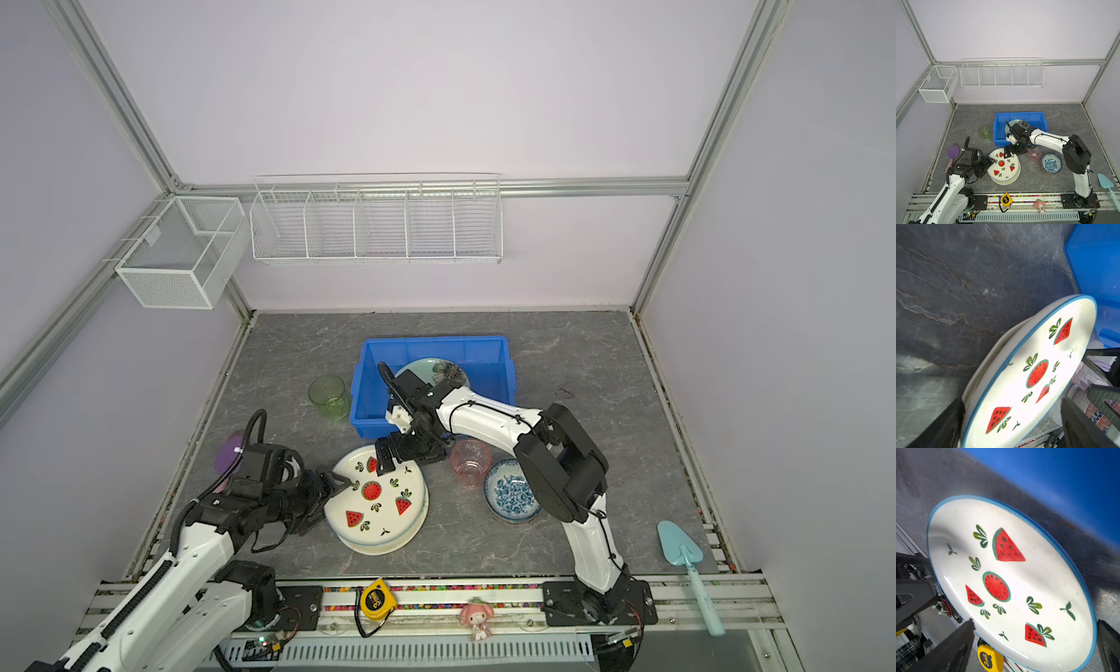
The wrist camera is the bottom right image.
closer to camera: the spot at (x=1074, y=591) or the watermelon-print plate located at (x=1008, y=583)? the spot at (x=1074, y=591)
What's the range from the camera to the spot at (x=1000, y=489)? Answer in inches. 5.5 inches
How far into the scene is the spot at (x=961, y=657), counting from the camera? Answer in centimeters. 9.1 centimeters
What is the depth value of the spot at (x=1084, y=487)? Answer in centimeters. 8.5 centimeters
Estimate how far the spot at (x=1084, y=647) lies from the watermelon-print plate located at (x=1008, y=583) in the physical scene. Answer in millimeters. 86 millimeters
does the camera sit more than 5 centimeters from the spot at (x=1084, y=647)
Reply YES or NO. YES
